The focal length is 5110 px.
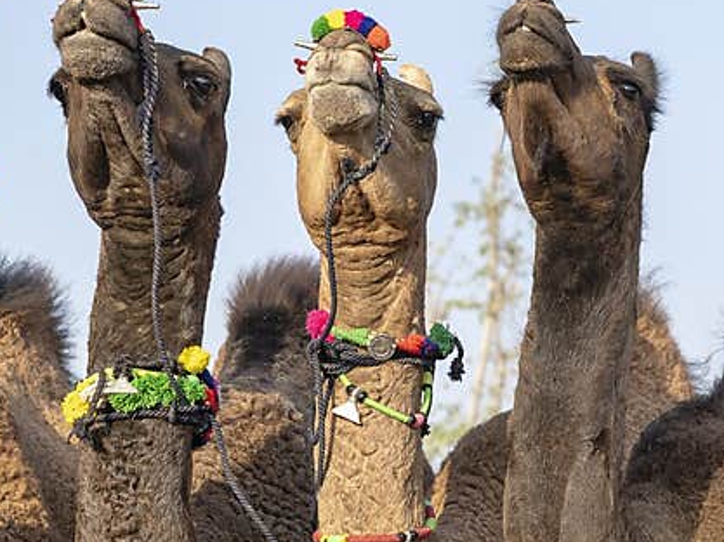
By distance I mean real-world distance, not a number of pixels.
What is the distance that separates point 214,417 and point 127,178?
82 cm

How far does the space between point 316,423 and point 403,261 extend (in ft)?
1.71

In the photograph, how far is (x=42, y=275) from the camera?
19.0m

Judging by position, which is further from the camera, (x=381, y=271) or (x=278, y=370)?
(x=278, y=370)

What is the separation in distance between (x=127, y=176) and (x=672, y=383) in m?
4.33

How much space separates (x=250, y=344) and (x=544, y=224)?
526cm

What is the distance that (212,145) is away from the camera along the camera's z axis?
14.5m

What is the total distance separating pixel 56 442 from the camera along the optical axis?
17370mm

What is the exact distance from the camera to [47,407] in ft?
59.1

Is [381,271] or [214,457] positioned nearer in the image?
[381,271]

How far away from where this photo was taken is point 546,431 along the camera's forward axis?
1355 centimetres

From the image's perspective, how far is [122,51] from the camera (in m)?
13.4

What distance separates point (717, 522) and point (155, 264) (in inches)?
72.4

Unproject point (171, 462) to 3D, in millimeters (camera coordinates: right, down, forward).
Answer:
(-522, 525, 13982)

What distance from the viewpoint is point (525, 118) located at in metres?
13.2

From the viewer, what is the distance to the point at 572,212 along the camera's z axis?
13542mm

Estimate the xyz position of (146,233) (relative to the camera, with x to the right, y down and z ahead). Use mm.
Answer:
(-600, -104, 14247)

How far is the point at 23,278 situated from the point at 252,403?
6.65ft

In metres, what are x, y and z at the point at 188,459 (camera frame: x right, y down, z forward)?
(-0.48, 0.52, 14.20)

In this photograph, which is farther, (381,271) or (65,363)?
(65,363)

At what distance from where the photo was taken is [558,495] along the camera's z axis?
13480 millimetres
